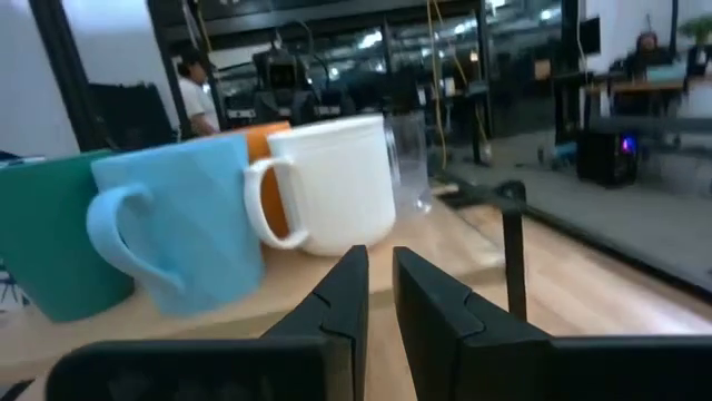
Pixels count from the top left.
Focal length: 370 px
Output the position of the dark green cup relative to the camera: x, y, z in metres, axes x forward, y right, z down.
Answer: (0.229, -0.179, 0.055)
